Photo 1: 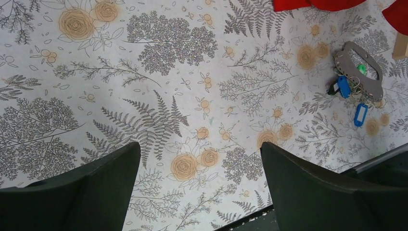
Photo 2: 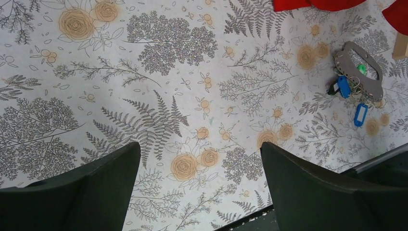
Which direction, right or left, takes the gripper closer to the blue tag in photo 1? right
